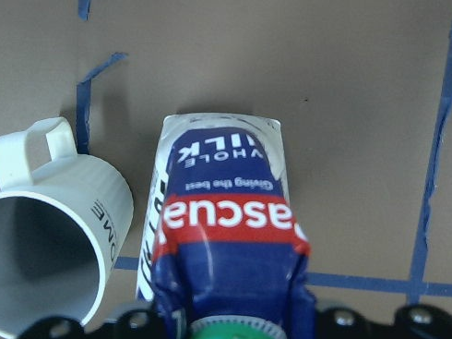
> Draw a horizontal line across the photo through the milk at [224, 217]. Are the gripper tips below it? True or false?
True.
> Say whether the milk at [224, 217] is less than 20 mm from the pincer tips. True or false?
False.
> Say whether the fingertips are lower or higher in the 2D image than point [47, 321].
Higher.
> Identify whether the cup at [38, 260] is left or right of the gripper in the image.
left
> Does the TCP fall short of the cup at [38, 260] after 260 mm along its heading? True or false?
False.
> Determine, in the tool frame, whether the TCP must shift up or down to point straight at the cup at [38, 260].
Down.
